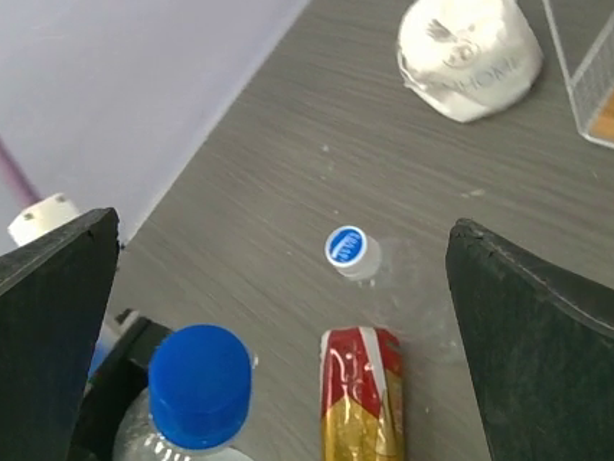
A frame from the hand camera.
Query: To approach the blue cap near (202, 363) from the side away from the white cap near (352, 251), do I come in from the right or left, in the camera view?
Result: left
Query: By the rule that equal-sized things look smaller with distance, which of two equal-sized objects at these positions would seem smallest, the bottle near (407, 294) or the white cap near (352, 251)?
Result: the bottle
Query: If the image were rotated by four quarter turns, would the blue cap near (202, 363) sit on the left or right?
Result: left
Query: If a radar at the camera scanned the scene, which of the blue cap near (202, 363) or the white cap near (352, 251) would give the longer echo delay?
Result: the white cap
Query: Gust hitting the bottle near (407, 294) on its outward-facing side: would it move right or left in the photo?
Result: left
